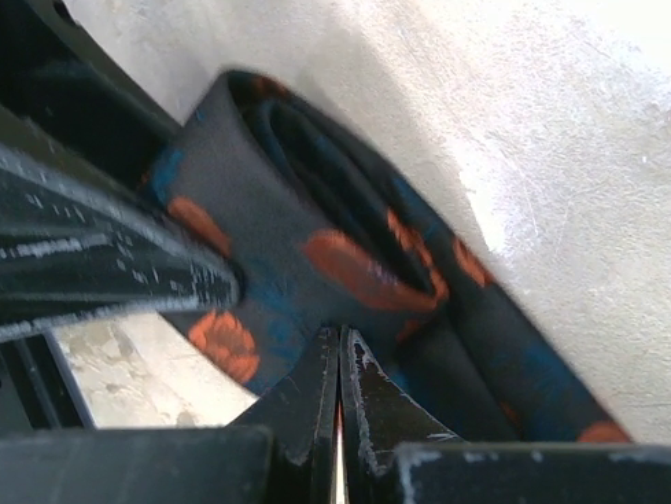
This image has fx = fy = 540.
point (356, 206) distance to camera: 14.9 cm.
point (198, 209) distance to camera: 14.1 cm.
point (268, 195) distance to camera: 13.5 cm.
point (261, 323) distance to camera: 14.7 cm.
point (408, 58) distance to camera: 16.6 cm.
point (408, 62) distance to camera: 16.6 cm.
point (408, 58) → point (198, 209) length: 7.9 cm.
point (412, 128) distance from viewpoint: 16.7 cm.
